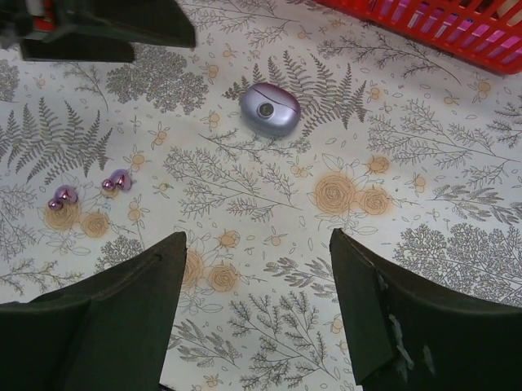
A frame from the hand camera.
**Does the tiny purple earbud seen at (66,195) lie left or right of the jaws? Use a full sentence.**
The lateral correction needed for the tiny purple earbud seen at (66,195) is to the left.

**what's the forward distance to the tiny purple earbud seen at (66,195) from the fingertips along the tool axis
Use a full sentence.**
For the fingertips to be even with the tiny purple earbud seen at (66,195), the arm must advance 5 inches.

**The floral cloth seen at (401,158): how far in front of the fingers, along the direction the hand points? Use a full sentence.**
The forward distance from the fingertips along the gripper's axis to the floral cloth seen at (401,158) is 7 inches.

**How far are the fingers' ends from the red basket seen at (468,28)? Use a full sentence.**
Measured from the fingertips, the red basket seen at (468,28) is 12 inches away.

